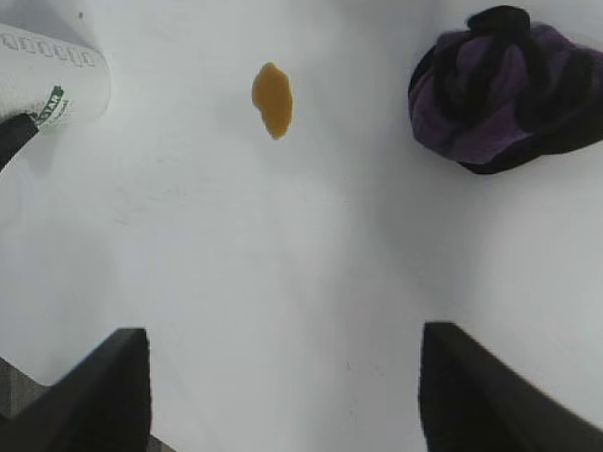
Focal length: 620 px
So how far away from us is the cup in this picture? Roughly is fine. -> ~35cm
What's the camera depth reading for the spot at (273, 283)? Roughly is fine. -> ~39cm
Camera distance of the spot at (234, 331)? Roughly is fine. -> ~41cm
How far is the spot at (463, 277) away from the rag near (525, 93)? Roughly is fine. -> ~10cm
